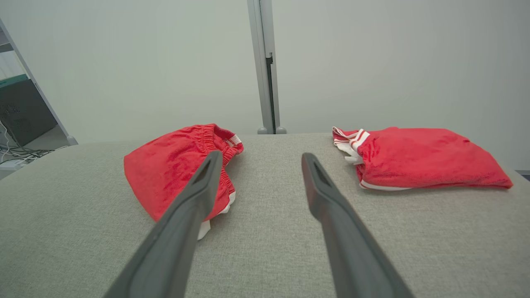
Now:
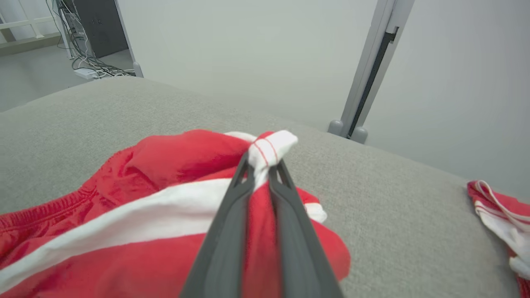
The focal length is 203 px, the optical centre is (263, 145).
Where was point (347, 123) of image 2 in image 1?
[269, 127]
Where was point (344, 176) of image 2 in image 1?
[255, 153]
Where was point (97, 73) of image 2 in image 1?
[26, 161]
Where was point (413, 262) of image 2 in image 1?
[296, 179]
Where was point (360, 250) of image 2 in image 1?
[265, 184]
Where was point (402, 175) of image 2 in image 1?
[293, 141]
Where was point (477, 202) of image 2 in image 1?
[334, 139]
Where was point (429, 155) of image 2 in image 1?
[331, 129]
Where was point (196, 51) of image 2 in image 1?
[127, 109]
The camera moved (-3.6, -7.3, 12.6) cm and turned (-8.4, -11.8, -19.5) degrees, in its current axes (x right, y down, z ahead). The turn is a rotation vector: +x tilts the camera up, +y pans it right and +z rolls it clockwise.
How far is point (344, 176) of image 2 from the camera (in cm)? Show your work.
Same point in image 1: (255, 153)
Lens distortion: small
With the camera's turn undone = (255, 153) rotated by (8.4, 11.8, 19.5) degrees = (299, 128)
Shift in y = 128 - 176 = -48 px
Pixels from centre = 128 - 145 = -17 px
Depth = (focal length * move down - pixels from centre * move ahead) / shift = (203 * (-7.3) - (-17) * 12.6) / (-48) = (-1481.9 - (-214.2)) / (-48) = -1267.7 / (-48) = 26.4 cm
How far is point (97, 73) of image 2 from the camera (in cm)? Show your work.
Same point in image 1: (26, 161)
Lens distortion: too large to triangulate
Estimated depth: about 148.5 cm
